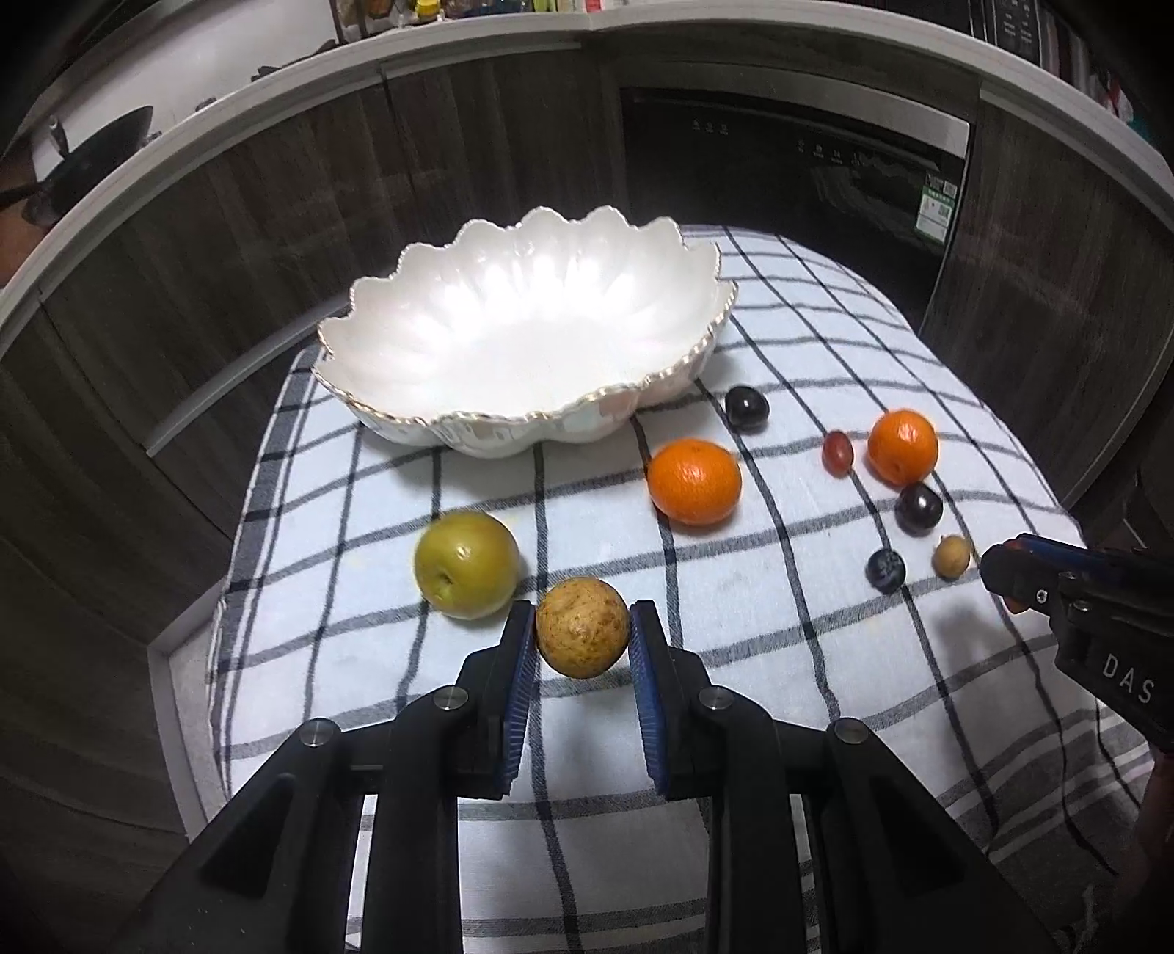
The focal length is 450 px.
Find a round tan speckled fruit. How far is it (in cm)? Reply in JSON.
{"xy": [580, 624], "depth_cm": 10.6}
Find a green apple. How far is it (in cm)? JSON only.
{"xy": [467, 561], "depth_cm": 17.9}
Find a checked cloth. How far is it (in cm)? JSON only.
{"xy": [323, 624], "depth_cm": 20.7}
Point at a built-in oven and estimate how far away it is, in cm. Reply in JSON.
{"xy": [850, 170], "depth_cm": 38.7}
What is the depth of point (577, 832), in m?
0.141
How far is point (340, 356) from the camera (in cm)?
26.4
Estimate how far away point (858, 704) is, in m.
0.155
